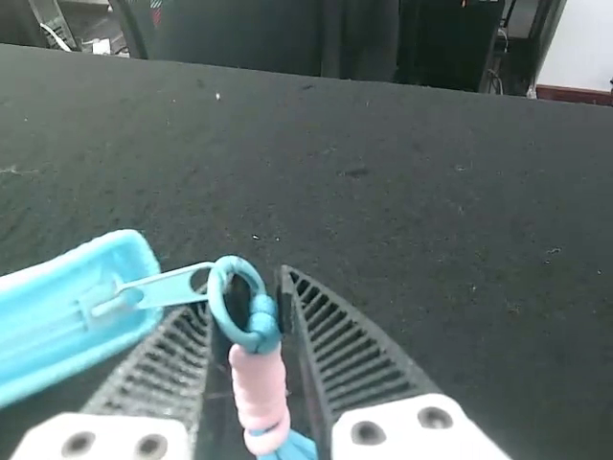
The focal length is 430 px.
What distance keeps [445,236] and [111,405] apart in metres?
0.22

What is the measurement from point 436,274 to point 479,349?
4.7 centimetres

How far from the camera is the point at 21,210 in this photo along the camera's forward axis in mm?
321

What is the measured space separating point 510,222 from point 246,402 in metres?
0.21

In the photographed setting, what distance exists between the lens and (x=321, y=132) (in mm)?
346

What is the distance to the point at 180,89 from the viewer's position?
0.41m

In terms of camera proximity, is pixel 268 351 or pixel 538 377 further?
pixel 538 377

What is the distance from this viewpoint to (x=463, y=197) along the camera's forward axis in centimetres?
28.4

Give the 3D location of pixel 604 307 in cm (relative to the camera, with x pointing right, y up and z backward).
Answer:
(15.7, -4.3, -22.5)

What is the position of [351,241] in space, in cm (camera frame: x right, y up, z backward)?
(3.1, -1.1, -26.9)

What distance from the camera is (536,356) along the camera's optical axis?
212 millimetres

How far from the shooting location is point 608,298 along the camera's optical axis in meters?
0.23

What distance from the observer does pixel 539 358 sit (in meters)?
0.21

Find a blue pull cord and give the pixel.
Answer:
(238, 297)

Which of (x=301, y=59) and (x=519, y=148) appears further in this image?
(x=301, y=59)

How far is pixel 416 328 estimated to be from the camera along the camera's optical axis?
0.23 metres

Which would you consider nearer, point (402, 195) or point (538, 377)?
point (538, 377)

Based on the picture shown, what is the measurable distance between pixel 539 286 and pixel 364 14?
0.45 meters
